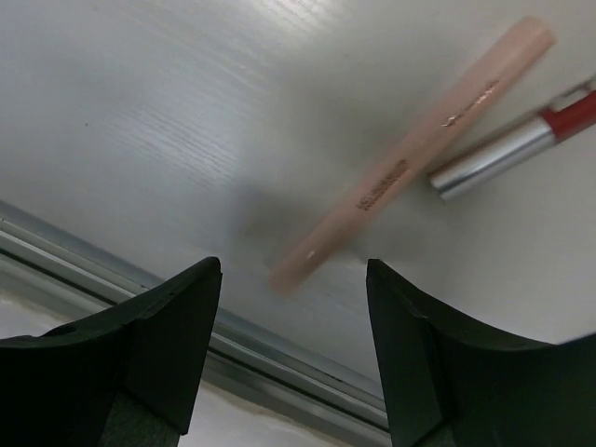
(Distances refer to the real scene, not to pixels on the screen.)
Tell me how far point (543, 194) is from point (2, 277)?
23.7 cm

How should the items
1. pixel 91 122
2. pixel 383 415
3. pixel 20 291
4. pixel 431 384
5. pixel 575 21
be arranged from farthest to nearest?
pixel 383 415 → pixel 20 291 → pixel 91 122 → pixel 575 21 → pixel 431 384

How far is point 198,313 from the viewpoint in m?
0.122

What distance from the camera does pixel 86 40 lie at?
0.125 m

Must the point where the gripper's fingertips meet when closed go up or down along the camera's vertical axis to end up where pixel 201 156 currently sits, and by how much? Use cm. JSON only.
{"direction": "up", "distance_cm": 4.3}

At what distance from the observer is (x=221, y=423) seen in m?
0.191

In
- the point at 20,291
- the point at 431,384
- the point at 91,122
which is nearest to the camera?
the point at 431,384

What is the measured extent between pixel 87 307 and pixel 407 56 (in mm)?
178

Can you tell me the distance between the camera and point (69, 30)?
0.124 meters

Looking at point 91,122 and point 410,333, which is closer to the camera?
point 410,333

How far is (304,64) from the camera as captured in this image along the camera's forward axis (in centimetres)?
12.3

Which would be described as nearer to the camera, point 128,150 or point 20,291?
point 128,150

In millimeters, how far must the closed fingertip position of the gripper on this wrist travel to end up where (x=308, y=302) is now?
23

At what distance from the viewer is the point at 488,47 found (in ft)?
0.383

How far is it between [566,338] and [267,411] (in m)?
0.146

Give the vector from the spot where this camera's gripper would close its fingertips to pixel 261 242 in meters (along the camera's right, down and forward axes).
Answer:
(-0.013, -0.010, 0.003)

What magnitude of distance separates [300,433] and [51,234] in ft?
0.511

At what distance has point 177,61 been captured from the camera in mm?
126

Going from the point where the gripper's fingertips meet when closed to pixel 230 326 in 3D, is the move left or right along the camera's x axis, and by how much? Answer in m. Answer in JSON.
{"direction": "left", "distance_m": 0.031}

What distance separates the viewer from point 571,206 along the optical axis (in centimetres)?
13.6

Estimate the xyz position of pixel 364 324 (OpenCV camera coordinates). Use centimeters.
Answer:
(2.6, 4.7, 16.6)

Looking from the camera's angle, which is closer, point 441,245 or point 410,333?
point 410,333

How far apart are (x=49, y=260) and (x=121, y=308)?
10.6 centimetres

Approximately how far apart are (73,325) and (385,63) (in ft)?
0.381

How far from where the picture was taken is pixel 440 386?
6.8 centimetres

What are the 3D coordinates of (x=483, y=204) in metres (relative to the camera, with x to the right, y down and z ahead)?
(0.068, -0.006, 0.138)

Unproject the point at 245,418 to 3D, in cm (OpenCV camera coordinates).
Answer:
(-3.2, 10.3, 18.9)
